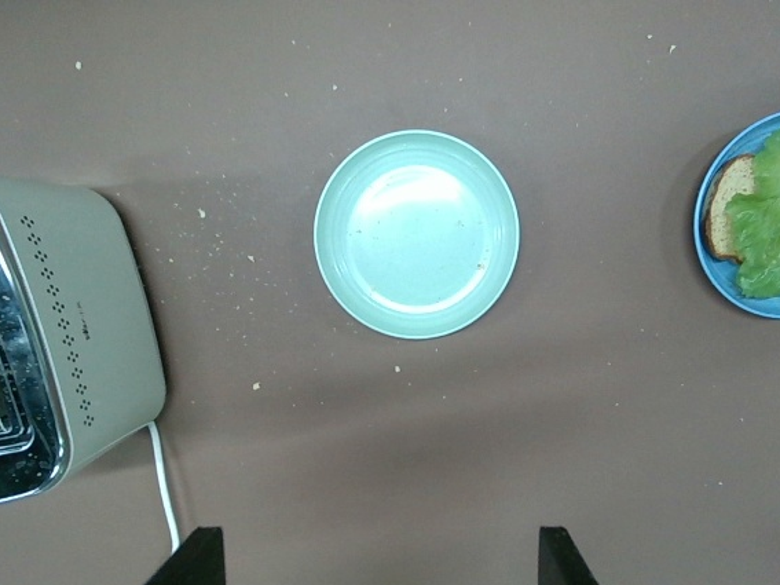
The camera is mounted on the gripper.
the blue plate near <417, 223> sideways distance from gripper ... 1.0 cm to the right.
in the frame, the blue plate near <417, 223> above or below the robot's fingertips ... Above.
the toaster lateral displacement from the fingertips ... 25.6 cm to the left.
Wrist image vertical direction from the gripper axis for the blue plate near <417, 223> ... Up.
